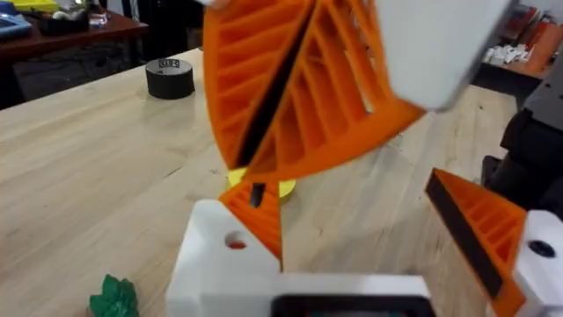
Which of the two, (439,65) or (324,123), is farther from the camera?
(324,123)

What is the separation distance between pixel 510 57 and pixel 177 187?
71.17 inches

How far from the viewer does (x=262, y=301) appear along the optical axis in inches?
3.39

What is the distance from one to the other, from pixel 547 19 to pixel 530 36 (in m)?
0.091

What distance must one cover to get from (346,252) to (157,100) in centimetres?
43.8

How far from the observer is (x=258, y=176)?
126 mm

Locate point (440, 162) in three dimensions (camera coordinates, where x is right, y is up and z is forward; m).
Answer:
(0.268, -0.001, 0.533)

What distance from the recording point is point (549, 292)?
0.119 meters

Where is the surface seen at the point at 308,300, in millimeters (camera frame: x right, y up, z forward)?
(7, -35, 81)

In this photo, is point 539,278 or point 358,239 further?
point 358,239

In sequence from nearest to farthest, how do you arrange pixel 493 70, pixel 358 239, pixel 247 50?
pixel 247 50
pixel 358 239
pixel 493 70

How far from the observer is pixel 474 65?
3.25 inches

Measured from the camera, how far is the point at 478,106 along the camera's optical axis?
0.745 metres

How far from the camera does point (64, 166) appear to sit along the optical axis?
0.419 m

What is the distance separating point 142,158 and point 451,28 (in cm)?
44.2

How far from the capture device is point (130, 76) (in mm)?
665

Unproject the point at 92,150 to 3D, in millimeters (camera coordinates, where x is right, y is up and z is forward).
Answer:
(-264, 17, 455)

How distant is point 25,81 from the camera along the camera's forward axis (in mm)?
2485

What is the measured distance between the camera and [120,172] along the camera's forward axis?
42.3 cm

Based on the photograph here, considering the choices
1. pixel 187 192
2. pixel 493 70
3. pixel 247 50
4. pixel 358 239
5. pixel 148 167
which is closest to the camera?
pixel 247 50

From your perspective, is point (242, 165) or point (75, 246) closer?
point (242, 165)

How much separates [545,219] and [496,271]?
0.132 ft

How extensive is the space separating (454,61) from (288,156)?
0.060 metres
